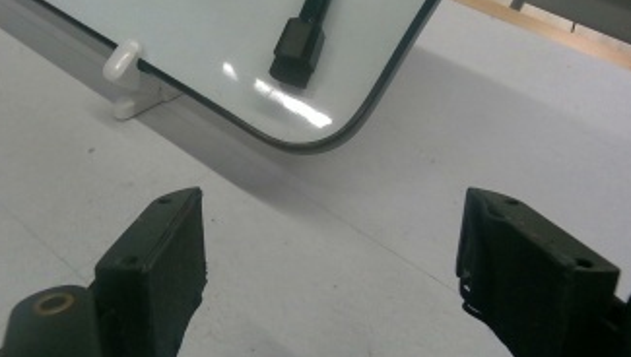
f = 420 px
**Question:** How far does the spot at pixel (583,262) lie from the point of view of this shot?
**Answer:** 2.8 in.

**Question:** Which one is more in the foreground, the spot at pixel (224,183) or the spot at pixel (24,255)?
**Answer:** Looks like the spot at pixel (24,255).

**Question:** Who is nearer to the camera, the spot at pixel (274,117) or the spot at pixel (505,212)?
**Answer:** The closer one is the spot at pixel (505,212).

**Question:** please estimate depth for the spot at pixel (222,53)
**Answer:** Close to 7.6 in.

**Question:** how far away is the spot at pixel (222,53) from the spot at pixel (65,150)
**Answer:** It comes to 3.5 in.

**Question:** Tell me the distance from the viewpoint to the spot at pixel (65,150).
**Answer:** Somewhere near 7.7 in.

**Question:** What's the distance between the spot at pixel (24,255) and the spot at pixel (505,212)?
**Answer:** About 6.6 in, straight-line.

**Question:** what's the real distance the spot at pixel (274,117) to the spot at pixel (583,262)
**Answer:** The distance is about 5.3 in.

